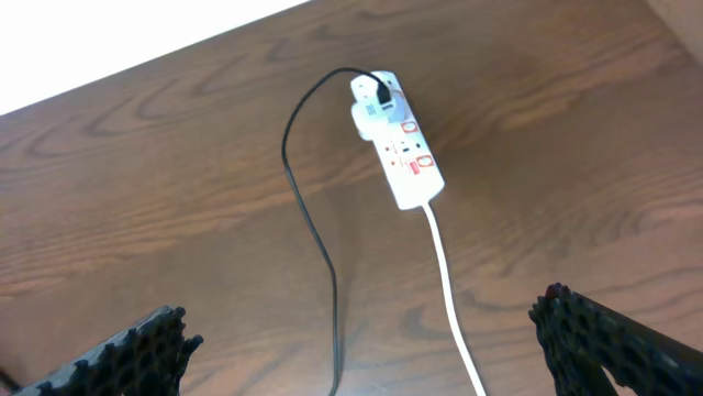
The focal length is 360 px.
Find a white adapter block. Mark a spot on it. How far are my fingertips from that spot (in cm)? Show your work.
Where the fingertips would meet: pixel (347, 327), depth ≈ 9.5 cm
White adapter block: pixel (387, 122), depth ≈ 46.5 cm
Forward = object depth − fingertip depth = 46.5 − 9.5 = 37.0 cm
Right of the fingertips ≈ 5.1 cm
Down from the fingertips ≈ -13.0 cm
Distance = √(forward² + right² + down²) = √(37.0² + 5.1² + (-13.0)²) = 39.5 cm
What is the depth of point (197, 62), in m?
0.612
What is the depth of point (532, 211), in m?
0.446
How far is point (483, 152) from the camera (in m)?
0.483
